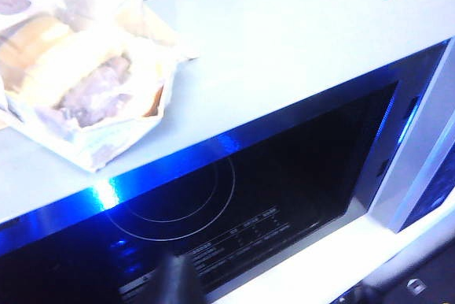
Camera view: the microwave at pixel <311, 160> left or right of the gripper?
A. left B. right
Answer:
B. right
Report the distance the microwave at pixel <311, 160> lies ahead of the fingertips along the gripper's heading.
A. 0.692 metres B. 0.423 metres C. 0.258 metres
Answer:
C. 0.258 metres
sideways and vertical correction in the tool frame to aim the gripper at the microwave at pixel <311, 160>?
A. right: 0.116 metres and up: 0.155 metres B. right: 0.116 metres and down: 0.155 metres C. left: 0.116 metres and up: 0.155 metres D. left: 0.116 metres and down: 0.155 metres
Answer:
B. right: 0.116 metres and down: 0.155 metres
